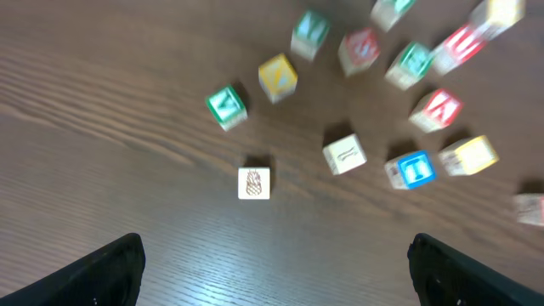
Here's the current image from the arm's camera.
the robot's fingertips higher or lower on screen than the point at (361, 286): Higher.
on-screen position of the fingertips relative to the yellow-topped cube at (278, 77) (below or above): Below.
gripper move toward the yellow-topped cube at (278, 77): Right by 0.5 cm, up by 1.8 cm, forward by 21.3 cm.
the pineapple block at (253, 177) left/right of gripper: Left.
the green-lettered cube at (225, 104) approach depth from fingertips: 19.7 cm.
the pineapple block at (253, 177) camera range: 26.8 cm.
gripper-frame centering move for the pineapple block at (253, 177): Left by 1.9 cm, down by 6.6 cm.
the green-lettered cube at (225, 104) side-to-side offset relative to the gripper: Left by 4.8 cm.
